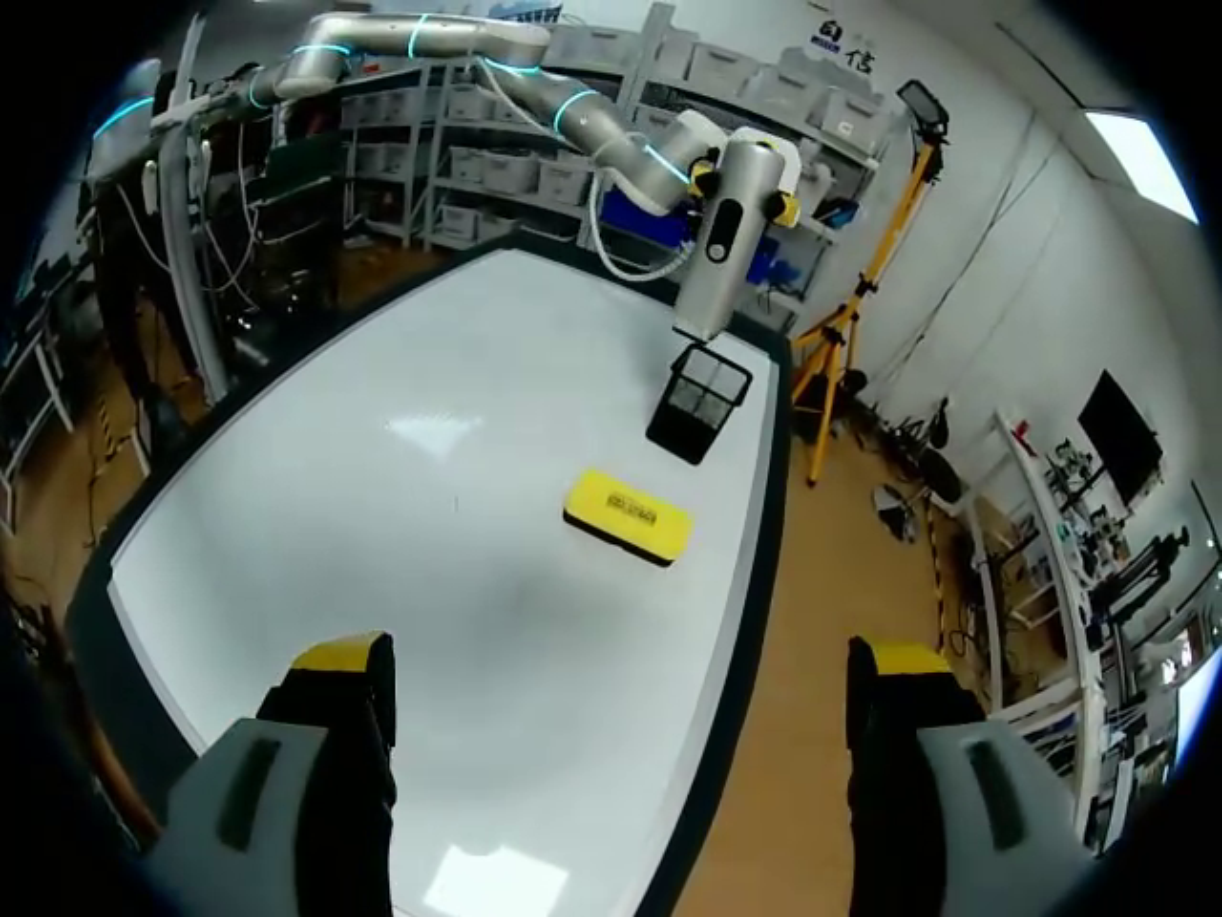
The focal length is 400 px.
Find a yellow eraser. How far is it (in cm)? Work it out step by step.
Location: (604, 507)
Edge pixels: (572, 491), (684, 544)
Apparent span = sqrt((684 - 572)^2 + (544 - 491)^2) = 124 px
Actual span: about 10.7 cm
Distance = focal length * actual span / apparent span = 400 * 10.7 / 124 = 34.5 cm
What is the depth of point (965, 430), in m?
2.081
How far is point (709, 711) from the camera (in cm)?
27.5
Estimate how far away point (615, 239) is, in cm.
203.1
